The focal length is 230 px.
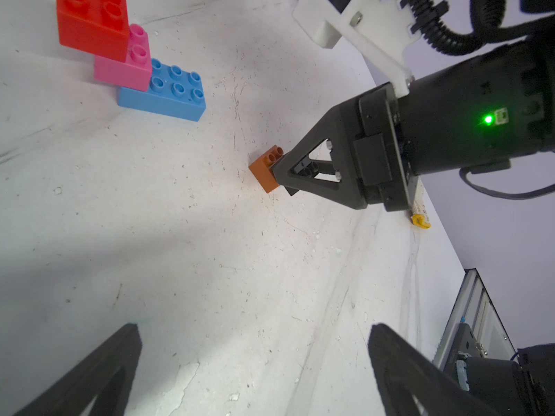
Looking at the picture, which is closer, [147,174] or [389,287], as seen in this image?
[147,174]

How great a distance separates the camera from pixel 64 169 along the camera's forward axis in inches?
5.12

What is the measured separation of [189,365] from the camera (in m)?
0.14

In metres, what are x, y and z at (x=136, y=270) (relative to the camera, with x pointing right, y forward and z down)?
(-0.089, 0.140, 0.037)

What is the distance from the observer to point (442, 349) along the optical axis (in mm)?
366

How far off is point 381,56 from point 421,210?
0.38 meters

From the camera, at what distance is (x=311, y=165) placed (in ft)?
0.72

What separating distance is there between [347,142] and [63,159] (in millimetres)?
176

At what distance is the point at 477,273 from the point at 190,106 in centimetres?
71.6

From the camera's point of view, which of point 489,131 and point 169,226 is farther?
point 169,226

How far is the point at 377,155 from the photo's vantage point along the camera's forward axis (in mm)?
135

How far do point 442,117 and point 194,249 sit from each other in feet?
0.56

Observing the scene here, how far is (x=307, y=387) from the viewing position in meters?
0.20

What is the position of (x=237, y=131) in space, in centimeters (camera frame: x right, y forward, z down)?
(-4.2, 23.4, -7.3)

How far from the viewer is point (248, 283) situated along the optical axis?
0.621 ft

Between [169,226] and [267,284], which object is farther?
[267,284]

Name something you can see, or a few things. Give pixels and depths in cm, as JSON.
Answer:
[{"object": "blue brick", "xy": [164, 93], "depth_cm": 17.0}, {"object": "pink brick", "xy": [125, 68], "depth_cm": 13.8}, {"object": "tabletop", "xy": [146, 234], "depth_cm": 15.0}, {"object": "red brick", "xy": [92, 28], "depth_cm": 11.3}]

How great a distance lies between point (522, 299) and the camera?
575 millimetres
